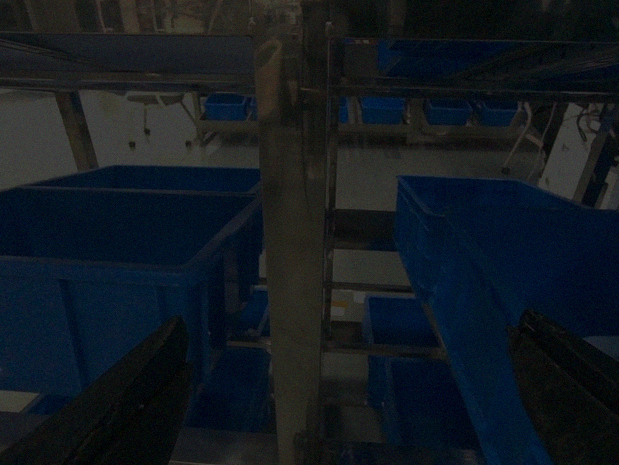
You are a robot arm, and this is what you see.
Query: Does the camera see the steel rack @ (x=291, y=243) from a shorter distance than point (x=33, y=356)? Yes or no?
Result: yes
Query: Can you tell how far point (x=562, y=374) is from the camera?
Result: 0.082 m
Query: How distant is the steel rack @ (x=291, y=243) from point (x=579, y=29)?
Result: 0.180 m
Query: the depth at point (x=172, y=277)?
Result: 0.362 m
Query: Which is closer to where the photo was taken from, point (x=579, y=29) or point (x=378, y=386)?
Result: point (x=579, y=29)
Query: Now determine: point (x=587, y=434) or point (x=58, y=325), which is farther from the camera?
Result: point (x=58, y=325)
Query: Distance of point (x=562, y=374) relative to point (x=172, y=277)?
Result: 0.336 m
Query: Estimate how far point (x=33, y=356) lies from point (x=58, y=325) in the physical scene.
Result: 0.060 m
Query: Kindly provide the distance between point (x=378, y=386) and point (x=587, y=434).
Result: 0.947 m
